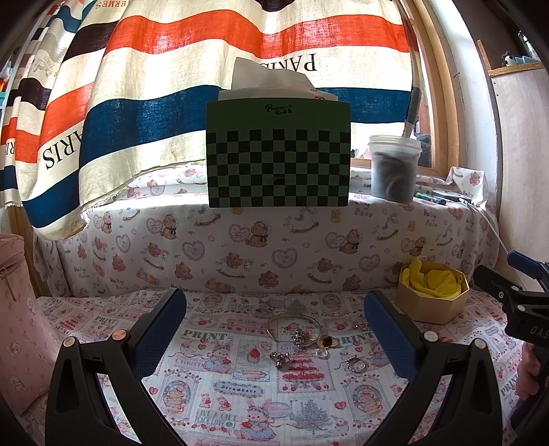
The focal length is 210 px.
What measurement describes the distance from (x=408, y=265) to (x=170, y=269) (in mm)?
384

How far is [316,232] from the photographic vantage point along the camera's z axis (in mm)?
281

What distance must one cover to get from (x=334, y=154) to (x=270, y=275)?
7.32 inches

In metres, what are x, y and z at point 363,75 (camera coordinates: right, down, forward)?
(0.143, -0.242, 0.246)

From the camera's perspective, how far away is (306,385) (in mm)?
155

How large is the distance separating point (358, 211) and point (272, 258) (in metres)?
0.137

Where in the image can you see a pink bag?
(14, 309)

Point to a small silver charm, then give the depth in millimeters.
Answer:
(280, 359), 188 millimeters

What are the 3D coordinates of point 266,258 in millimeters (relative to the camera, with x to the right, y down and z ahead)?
(-10, 40, 293)

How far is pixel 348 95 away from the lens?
27.9 centimetres

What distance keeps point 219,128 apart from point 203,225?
0.130 m

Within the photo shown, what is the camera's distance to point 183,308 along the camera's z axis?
99mm

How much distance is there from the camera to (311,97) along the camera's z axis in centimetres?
21.7

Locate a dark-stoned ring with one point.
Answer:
[328,340]

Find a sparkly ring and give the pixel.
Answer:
[355,364]

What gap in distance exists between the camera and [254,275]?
30.0 cm

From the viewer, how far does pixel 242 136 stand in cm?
22.0

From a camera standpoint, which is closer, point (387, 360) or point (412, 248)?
point (387, 360)

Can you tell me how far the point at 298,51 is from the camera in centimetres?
26.3

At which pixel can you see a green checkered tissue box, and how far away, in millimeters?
(278, 154), 228 millimeters

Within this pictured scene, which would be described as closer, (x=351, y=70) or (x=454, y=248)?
(x=351, y=70)

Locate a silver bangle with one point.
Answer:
(294, 325)

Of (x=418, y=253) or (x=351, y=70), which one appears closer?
(x=351, y=70)
